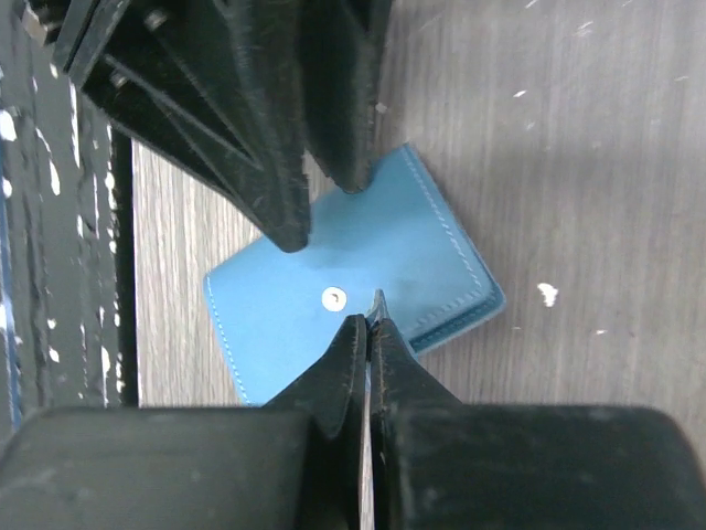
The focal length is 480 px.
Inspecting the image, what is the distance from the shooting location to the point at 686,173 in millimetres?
181

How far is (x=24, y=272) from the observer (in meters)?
0.243

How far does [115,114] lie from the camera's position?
5.47 inches

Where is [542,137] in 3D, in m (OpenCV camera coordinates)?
(0.077, -0.052, 0.190)

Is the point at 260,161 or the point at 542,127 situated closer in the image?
the point at 260,161

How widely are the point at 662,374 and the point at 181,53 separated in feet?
0.693

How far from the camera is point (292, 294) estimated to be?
185mm

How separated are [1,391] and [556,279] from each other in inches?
11.02

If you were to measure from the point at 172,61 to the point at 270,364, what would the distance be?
109 mm

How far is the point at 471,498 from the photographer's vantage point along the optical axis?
0.030 meters

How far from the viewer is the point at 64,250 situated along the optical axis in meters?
0.238

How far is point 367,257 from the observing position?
176mm

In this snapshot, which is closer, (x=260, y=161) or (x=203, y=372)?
(x=260, y=161)

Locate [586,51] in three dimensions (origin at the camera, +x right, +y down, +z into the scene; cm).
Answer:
(9.2, -8.4, 18.3)

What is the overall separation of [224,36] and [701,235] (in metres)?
0.187

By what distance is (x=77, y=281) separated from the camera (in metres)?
0.239
